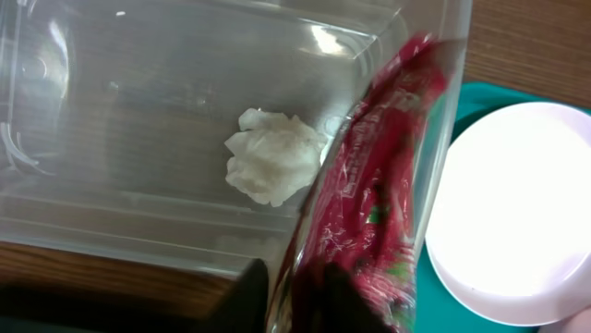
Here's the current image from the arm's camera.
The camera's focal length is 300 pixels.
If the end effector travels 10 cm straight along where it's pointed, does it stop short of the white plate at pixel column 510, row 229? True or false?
True.

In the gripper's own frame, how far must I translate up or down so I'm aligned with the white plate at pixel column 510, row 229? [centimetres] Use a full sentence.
For the arm to point straight at the white plate at pixel column 510, row 229, its up/down shift in the gripper's frame is 9.5 cm down.

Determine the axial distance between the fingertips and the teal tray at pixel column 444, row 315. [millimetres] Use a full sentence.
The approach depth from the fingertips to the teal tray at pixel column 444, row 315 is about 114 mm.

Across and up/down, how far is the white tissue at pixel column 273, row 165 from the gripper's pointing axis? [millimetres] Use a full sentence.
The in-plane displacement from the gripper axis to the white tissue at pixel column 273, row 165 amounts to 15 mm left and 21 mm down.

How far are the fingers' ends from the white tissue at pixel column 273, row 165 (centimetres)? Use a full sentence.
The straight-line distance between the gripper tips and the white tissue at pixel column 273, row 165 is 12.5 cm.

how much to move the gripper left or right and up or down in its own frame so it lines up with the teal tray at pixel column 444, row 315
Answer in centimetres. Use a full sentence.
To line the gripper up with the teal tray at pixel column 444, row 315 in its own frame, it should move 13.6 cm right and 16.9 cm down.

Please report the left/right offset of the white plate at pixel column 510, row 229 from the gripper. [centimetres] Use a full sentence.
The left-right offset of the white plate at pixel column 510, row 229 with respect to the end effector is 19.3 cm right.

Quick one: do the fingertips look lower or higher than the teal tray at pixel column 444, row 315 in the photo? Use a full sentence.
In the photo, the fingertips appear higher than the teal tray at pixel column 444, row 315.

